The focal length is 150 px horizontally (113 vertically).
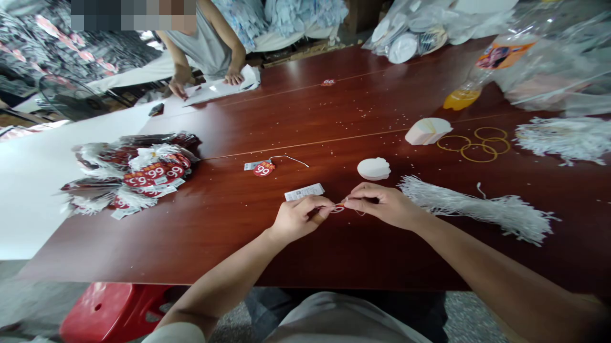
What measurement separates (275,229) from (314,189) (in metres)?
0.15

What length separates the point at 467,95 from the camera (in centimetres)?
39.1

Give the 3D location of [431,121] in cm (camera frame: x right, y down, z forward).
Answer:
(31.2, -17.2, 35.8)

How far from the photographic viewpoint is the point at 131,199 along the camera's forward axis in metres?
0.52

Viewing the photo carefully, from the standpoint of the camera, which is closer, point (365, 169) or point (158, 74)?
point (365, 169)

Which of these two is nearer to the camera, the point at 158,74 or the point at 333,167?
the point at 333,167

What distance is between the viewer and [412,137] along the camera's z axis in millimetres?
387

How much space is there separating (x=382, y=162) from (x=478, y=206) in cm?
20.3

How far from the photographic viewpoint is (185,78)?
1.01 metres

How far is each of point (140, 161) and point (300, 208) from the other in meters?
0.61

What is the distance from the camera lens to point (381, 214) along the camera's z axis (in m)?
0.24

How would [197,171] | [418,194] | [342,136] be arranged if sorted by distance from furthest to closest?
[197,171] > [342,136] > [418,194]

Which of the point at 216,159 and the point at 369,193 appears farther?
the point at 216,159

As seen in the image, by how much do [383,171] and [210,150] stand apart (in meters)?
0.62

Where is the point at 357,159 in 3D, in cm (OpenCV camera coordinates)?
(15.5, -5.8, 41.4)

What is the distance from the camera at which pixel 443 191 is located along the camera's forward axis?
1.045 feet

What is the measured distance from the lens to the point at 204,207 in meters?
0.45

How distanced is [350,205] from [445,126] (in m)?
0.34

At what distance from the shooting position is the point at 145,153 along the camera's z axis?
1.675ft

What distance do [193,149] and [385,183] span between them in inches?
28.66

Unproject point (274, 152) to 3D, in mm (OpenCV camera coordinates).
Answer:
(-89, -98, 499)

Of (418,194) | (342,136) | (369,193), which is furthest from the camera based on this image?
(342,136)

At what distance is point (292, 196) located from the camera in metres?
0.37
